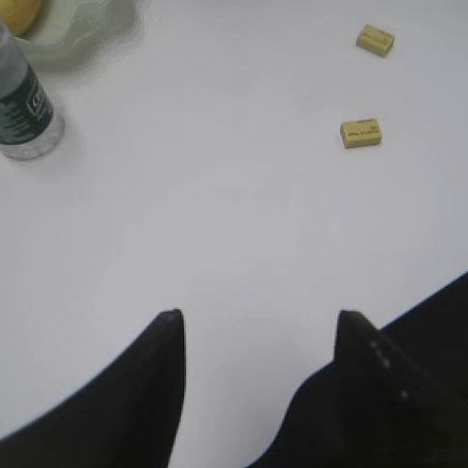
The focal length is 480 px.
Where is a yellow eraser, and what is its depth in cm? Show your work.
Pixel: (374, 39)
Endpoints: (360, 33), (391, 47)
Apparent size = √((391 - 360)² + (47 - 33)²) = 34 px
Actual size ≈ 3.4 cm
Distance = focal length × actual size / apparent size = 480 × 3.4 / 34 = 48.0 cm
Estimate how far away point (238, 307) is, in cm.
35.8
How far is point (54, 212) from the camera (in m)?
0.39
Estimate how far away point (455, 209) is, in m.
0.40
